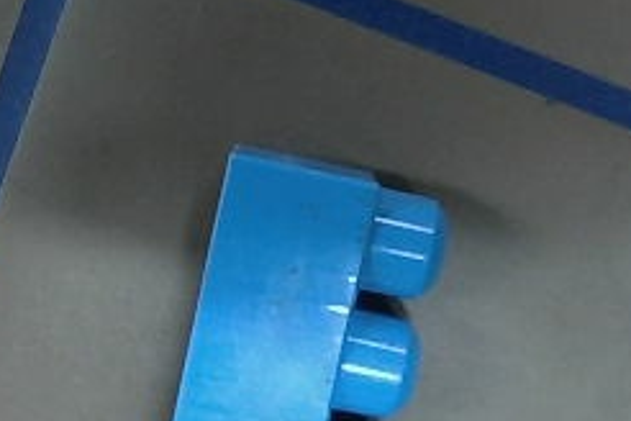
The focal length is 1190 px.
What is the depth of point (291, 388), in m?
0.292
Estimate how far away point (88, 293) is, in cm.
31.7
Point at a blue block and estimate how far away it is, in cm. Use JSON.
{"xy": [306, 234], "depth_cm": 28.8}
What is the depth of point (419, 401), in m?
0.326
